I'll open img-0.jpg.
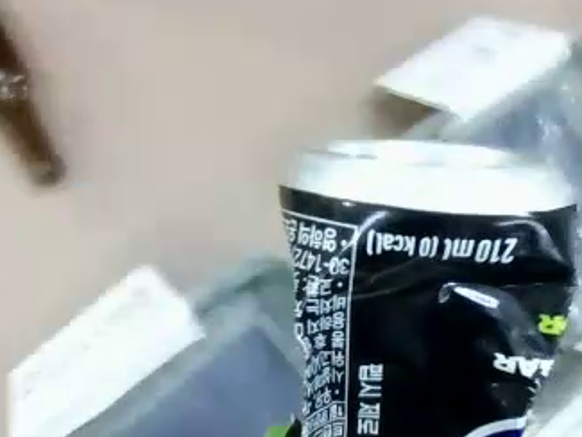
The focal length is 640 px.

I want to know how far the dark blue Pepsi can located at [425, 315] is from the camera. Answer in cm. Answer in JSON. {"estimate_cm": 9.8}
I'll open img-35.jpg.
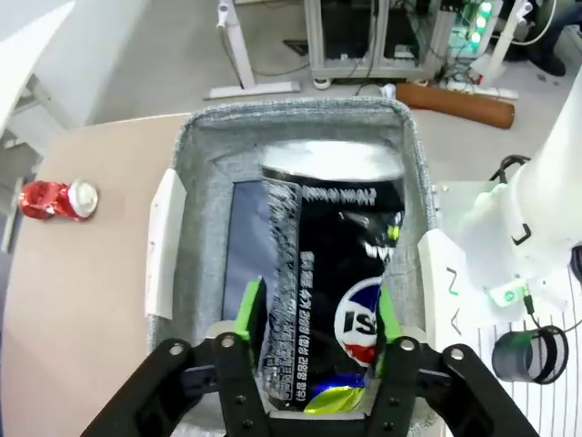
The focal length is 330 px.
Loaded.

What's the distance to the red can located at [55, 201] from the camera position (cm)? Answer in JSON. {"estimate_cm": 36.7}
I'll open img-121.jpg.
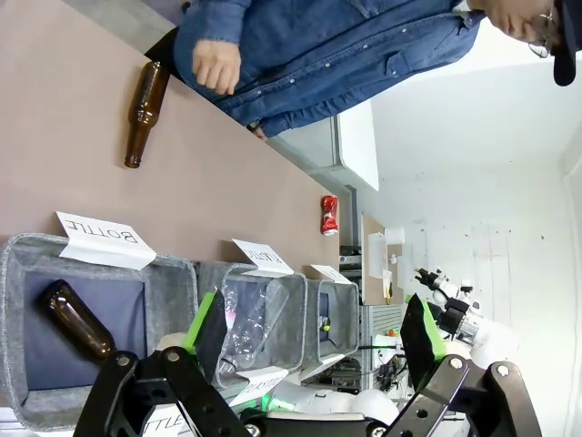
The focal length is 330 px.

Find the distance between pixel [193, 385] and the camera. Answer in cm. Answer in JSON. {"estimate_cm": 8.5}
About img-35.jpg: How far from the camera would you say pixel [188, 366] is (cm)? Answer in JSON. {"estimate_cm": 10.2}
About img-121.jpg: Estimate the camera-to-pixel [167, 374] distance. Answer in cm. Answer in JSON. {"estimate_cm": 8.8}
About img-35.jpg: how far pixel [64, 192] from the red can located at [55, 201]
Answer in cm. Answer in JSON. {"estimate_cm": 2.1}
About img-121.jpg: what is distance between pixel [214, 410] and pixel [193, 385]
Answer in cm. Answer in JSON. {"estimate_cm": 1.2}
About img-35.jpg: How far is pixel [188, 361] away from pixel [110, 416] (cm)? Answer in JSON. {"estimate_cm": 3.5}
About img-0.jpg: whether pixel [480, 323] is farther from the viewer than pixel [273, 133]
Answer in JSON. {"estimate": false}
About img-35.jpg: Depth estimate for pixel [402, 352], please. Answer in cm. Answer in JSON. {"estimate_cm": 10.3}
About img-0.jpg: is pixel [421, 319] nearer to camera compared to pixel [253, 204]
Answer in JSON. {"estimate": true}
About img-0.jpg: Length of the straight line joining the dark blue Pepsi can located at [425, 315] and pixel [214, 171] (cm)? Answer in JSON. {"estimate_cm": 40.9}
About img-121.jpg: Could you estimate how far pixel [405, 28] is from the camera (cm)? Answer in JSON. {"estimate_cm": 51.3}
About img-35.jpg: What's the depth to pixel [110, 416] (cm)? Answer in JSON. {"estimate_cm": 7.3}
